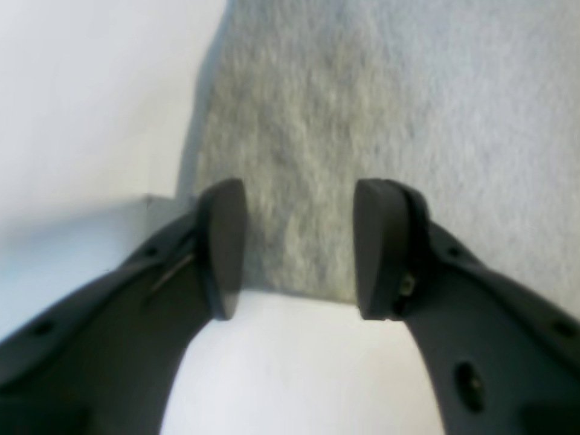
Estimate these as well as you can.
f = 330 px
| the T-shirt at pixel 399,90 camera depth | 18 centimeters |
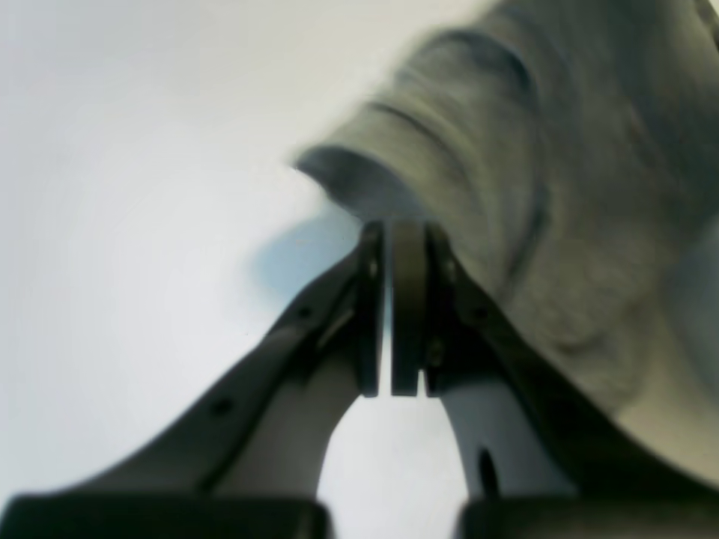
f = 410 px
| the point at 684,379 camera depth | 18 centimeters |
